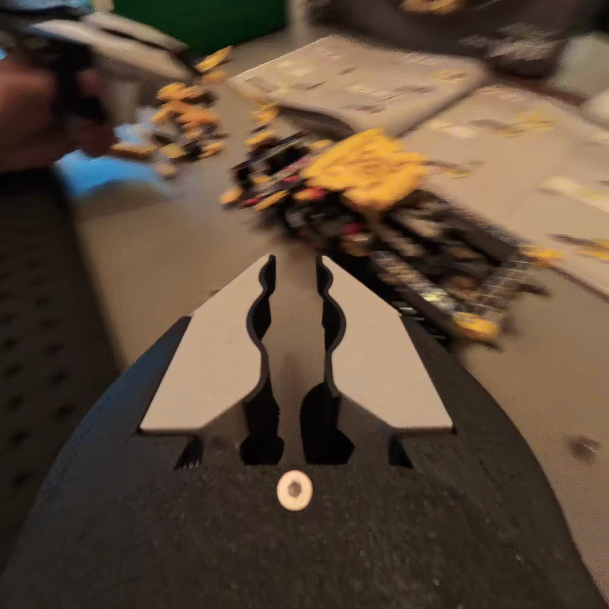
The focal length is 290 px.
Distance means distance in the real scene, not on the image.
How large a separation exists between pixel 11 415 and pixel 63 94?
0.756 feet

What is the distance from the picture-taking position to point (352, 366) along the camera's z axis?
0.08 metres

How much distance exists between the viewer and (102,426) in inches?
2.54

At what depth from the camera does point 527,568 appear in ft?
0.14

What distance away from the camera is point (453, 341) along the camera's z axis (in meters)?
0.17

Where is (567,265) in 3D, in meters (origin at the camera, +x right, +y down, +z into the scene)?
(0.184, -0.029, 0.207)

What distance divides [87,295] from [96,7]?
0.55 metres

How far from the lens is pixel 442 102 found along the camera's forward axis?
298mm

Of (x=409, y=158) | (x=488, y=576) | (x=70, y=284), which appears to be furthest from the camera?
(x=70, y=284)

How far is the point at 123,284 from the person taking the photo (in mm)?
228

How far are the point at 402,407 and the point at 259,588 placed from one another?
42 mm

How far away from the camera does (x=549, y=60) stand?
1.033 feet

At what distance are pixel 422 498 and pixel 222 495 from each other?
3.3cm

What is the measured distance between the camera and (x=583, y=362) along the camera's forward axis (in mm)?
176

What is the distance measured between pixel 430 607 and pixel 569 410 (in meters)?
0.18

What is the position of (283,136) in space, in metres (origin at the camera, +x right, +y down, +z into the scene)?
(-0.023, -0.189, 0.315)

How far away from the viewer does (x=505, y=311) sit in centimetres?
19.5

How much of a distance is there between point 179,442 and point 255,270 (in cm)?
7.0

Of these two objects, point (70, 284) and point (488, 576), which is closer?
point (488, 576)

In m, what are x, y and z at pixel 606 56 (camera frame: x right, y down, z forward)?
(0.374, -0.309, 0.349)

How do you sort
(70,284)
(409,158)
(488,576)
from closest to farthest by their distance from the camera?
(488,576) < (409,158) < (70,284)
